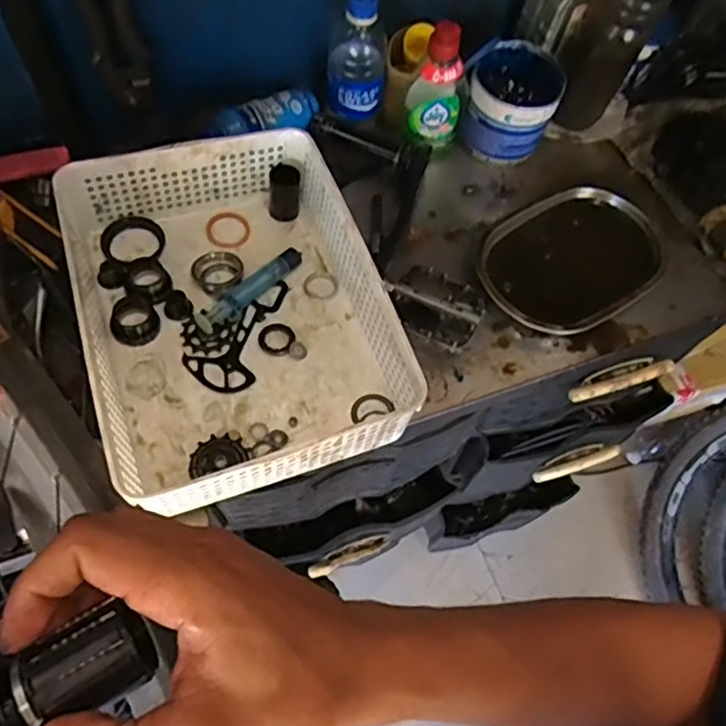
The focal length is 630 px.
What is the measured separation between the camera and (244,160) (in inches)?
24.91

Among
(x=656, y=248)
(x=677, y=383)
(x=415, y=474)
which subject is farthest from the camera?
(x=677, y=383)

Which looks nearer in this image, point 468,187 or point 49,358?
point 49,358

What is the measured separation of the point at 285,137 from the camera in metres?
0.628

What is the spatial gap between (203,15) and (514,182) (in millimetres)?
374

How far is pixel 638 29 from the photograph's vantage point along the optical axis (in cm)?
66.7

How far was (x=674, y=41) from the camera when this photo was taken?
0.729 meters

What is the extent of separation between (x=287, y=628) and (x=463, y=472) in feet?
2.637

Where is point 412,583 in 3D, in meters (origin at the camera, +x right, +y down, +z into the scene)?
(0.102, 0.457, 1.310)

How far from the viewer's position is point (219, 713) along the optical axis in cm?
21.6

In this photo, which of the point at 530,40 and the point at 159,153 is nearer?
the point at 159,153

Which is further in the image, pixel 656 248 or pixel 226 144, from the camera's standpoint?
pixel 656 248

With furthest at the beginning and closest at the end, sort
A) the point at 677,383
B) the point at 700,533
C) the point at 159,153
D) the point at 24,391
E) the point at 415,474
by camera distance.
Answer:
1. the point at 700,533
2. the point at 677,383
3. the point at 415,474
4. the point at 159,153
5. the point at 24,391

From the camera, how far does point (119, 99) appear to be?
651mm

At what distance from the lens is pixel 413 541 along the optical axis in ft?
4.413

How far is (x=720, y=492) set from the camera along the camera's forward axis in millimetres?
1299

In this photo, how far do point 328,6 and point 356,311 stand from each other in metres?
0.323

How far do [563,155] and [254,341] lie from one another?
0.459 m

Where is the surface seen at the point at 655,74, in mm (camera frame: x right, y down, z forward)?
(361, -357, 783)

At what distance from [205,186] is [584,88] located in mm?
454

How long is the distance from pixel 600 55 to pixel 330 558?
2.266ft

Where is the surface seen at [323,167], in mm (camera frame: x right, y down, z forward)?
(-38, -188, 607)

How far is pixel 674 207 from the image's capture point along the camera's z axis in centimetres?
74.2
